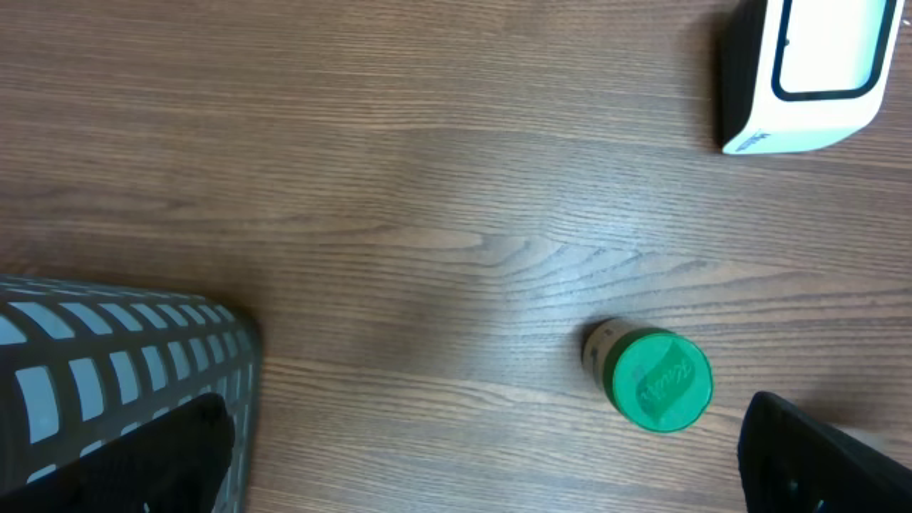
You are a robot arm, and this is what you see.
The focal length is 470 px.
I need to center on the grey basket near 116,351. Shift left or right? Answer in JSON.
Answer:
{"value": "left"}
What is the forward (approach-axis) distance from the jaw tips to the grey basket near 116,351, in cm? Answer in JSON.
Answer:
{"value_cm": 9.1}
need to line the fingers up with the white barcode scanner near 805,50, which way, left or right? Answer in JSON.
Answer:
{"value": "right"}
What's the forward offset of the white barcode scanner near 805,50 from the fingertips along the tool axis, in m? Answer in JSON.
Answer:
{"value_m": 0.269}
